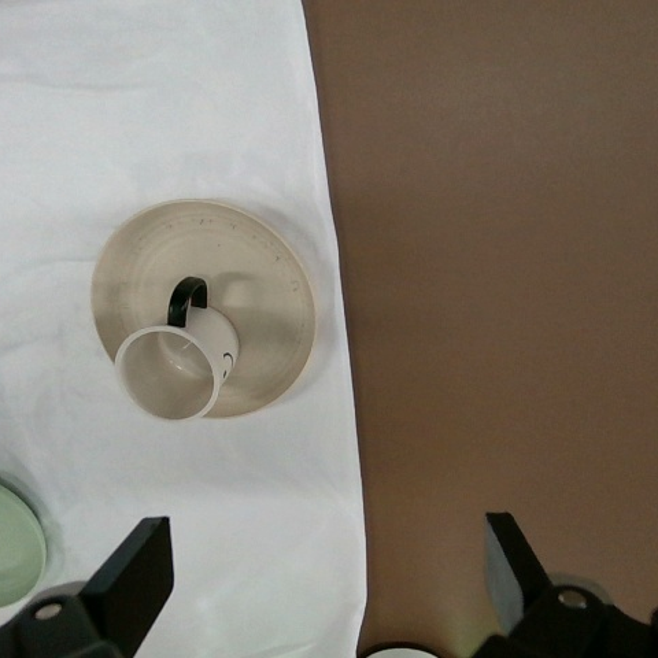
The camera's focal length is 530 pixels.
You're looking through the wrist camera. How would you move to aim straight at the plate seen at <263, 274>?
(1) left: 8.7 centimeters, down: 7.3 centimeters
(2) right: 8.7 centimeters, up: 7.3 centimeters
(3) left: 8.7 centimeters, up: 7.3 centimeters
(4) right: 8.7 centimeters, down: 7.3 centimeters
3

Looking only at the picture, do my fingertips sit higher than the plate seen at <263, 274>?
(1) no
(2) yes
1

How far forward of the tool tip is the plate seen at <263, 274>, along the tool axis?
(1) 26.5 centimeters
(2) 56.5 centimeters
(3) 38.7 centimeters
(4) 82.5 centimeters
3

